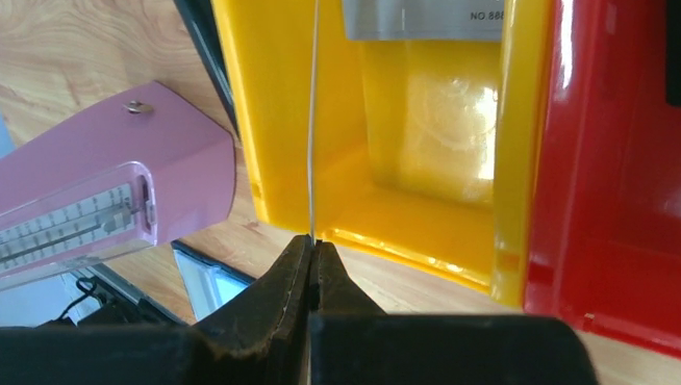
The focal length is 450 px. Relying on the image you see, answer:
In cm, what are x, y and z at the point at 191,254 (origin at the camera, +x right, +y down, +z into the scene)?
(-15.1, 6.2, 44.6)

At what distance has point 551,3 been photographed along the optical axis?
0.099 m

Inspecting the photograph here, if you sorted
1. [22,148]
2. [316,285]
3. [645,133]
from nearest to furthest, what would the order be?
[316,285] → [645,133] → [22,148]

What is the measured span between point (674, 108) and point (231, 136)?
26.2cm

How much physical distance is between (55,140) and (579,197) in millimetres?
317

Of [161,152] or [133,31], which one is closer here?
[161,152]

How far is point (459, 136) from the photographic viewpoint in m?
0.213

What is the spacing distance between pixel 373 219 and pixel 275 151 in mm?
64

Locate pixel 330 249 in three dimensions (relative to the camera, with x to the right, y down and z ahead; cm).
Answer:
(-0.3, 1.7, 13.2)

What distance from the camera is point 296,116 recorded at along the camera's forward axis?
0.200 meters

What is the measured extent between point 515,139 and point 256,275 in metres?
0.313

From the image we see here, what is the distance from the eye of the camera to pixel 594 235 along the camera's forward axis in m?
0.183

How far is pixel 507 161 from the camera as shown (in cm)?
12.2

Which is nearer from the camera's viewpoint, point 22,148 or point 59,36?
point 22,148

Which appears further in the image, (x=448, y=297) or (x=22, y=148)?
(x=22, y=148)

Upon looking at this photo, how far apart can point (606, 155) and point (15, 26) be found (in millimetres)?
610

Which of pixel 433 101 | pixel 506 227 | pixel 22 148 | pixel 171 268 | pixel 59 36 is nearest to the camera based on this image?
pixel 506 227

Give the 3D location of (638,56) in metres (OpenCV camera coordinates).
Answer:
(0.098, -0.045, 0.147)

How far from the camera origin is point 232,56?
173 mm

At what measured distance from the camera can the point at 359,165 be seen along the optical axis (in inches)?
9.62

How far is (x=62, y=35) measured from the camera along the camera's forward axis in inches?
17.18

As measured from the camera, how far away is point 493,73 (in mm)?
190

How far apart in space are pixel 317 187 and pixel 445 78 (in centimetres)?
7.9
